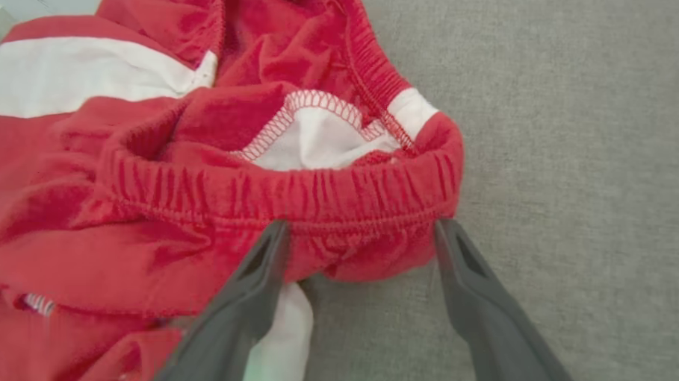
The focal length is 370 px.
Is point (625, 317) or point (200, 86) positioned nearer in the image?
point (625, 317)

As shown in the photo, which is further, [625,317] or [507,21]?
[507,21]

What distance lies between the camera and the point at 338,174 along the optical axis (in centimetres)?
10.5

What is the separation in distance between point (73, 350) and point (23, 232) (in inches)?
1.61

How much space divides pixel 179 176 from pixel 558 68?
0.522 feet

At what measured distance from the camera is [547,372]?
0.192 feet

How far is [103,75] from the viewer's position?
179 millimetres

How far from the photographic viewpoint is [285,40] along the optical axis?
0.172 m

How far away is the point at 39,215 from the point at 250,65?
0.098m

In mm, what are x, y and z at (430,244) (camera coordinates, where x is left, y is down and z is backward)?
(-29, 17, -110)

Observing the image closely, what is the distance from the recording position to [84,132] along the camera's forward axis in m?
0.155

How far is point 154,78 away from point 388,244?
0.138m

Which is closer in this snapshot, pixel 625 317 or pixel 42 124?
pixel 625 317

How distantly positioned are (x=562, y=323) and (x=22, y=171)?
21.1 cm

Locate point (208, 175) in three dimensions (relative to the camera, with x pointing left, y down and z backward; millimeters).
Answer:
(38, -4, -109)

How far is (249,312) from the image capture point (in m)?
0.078

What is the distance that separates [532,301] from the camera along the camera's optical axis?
10.9cm

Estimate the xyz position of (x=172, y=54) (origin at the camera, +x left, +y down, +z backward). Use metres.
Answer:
(0.079, -0.065, -0.179)

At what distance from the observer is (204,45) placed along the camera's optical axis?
0.177 metres

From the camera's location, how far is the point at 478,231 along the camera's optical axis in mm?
123

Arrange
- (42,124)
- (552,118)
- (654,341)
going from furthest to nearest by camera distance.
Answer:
1. (42,124)
2. (552,118)
3. (654,341)

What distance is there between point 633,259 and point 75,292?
0.565 ft

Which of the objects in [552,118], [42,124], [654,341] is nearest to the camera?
[654,341]
